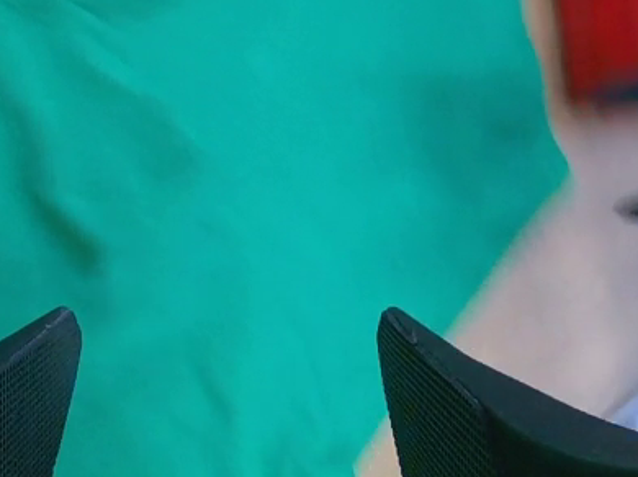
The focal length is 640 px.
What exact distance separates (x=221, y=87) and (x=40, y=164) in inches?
3.94

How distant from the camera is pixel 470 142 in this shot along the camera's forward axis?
18.25 inches

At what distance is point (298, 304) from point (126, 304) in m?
0.100

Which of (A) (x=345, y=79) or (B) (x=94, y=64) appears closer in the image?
(B) (x=94, y=64)

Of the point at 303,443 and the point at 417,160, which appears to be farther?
the point at 417,160

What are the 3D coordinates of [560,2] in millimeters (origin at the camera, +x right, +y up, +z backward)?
(211, 208, -585)

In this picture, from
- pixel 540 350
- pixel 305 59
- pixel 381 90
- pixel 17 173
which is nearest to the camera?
pixel 17 173

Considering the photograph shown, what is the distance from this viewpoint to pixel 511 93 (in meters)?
0.514

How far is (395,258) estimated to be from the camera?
0.390 metres

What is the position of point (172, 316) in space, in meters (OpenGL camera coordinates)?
(-0.062, -0.033, -0.268)

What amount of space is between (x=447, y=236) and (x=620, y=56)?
252mm

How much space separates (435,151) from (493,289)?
0.117 m

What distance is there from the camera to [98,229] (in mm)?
241

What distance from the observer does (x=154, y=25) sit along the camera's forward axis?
0.881ft

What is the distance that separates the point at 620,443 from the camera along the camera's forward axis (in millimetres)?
74

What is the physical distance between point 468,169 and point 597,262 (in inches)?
9.29

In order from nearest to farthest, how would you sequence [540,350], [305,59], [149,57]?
[149,57]
[305,59]
[540,350]

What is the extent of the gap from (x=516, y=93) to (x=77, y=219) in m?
0.390

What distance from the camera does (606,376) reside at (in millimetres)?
622

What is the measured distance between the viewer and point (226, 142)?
0.969 feet

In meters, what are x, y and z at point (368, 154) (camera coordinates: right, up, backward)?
(0.028, 0.049, -0.376)

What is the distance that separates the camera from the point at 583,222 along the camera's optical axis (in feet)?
1.979

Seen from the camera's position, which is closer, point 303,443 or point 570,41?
point 303,443
